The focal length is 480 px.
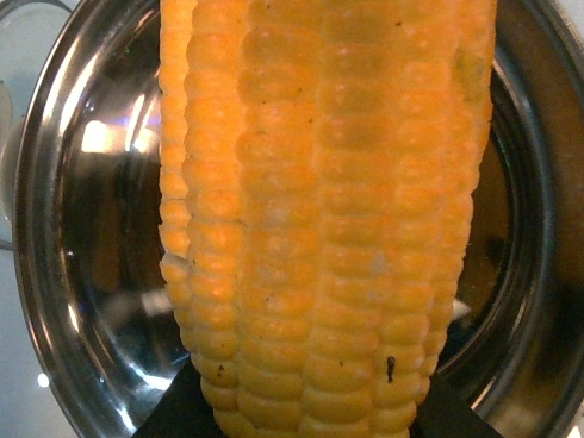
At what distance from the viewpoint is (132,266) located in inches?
9.73

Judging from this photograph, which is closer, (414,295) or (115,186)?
(414,295)

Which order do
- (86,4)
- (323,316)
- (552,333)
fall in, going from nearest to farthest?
1. (323,316)
2. (552,333)
3. (86,4)

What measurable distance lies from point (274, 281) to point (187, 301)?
15 mm

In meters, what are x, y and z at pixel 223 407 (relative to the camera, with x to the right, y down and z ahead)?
(-0.010, 0.026, 0.066)

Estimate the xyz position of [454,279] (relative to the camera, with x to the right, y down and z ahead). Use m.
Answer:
(0.023, 0.008, 0.069)

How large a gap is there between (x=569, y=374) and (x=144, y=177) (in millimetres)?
203

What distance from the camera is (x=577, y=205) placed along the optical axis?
0.420ft

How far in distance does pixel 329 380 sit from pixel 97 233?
0.690 ft

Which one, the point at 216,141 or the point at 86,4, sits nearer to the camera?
the point at 216,141

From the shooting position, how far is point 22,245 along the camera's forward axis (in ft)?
0.735

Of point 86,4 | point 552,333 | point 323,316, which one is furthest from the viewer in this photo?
point 86,4

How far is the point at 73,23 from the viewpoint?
0.679 ft

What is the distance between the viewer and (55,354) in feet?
0.717

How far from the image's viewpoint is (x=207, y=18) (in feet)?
0.200

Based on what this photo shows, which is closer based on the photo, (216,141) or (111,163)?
(216,141)

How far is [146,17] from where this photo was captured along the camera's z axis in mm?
215

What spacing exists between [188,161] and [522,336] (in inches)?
4.63

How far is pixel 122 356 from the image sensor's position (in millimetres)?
230

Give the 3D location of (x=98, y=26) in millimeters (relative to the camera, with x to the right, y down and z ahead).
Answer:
(-90, -89, 210)

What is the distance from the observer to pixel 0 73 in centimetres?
42.3

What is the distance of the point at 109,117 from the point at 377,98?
210 mm

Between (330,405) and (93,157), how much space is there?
21.4cm
